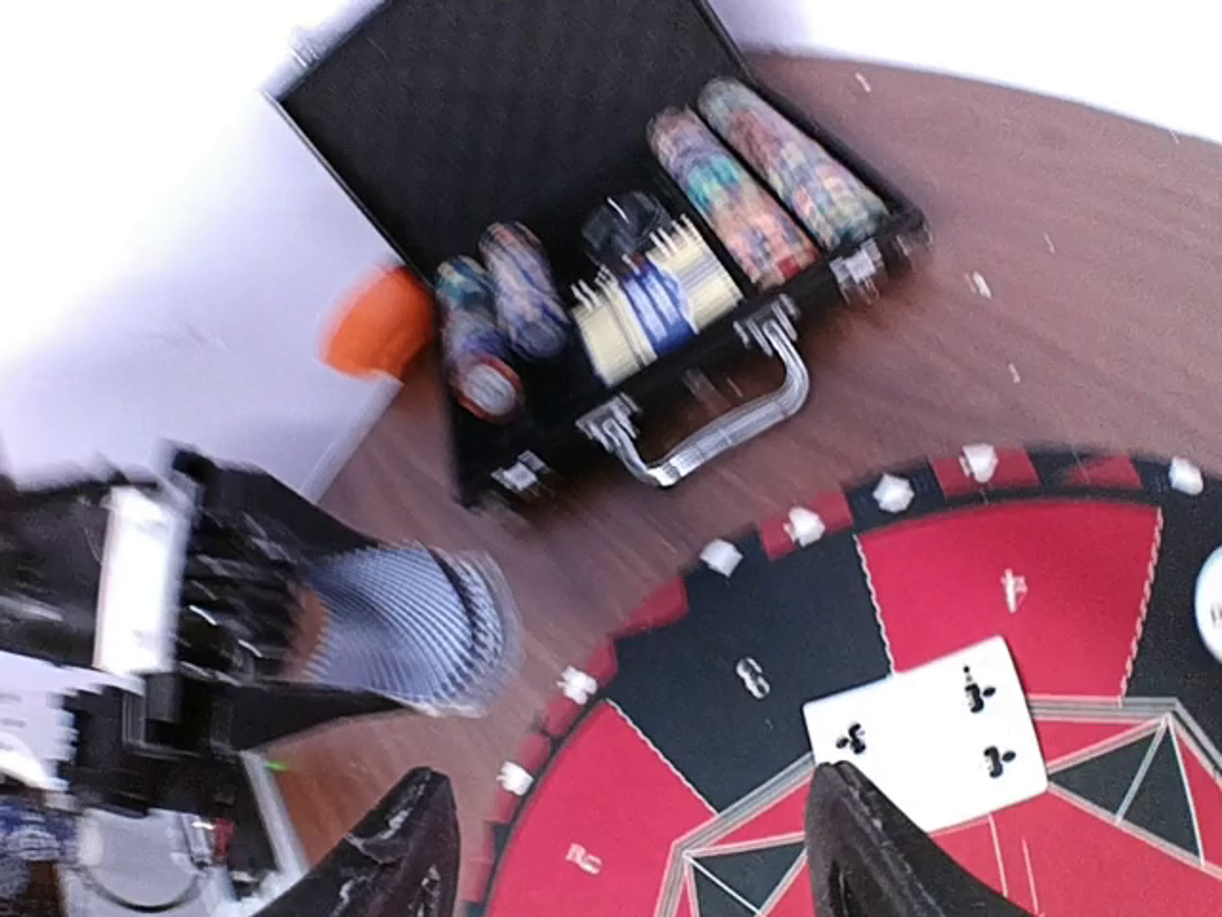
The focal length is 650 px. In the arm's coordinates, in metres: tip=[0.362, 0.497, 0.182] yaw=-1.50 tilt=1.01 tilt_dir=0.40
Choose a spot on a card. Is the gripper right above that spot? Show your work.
Card: at (940, 734)
Where the gripper would land: (836, 783)
Offset right in the picture ≈ 0.044 m
Offset up in the picture ≈ 0.013 m
Picture right, in the arm's axes = (cos(yaw), sin(yaw)) = (cos(-1.50), sin(-1.50)) = (0.071, -0.997)
Picture up, in the arm's axes = (-sin(yaw), cos(yaw)) = (0.997, 0.071)
Move = offset right · picture right + offset up · picture up = 0.044 · (0.071, -0.997) + 0.013 · (0.997, 0.071) = (0.016, -0.043) m
Goal = tip + move = (0.362, 0.497) + (0.016, -0.043) = (0.378, 0.454) m
Distance to move = √(0.016² + (-0.043)²) = 0.046 m
Lined up (within 0.02 m)? 0.046 ≥ 0.02, so no
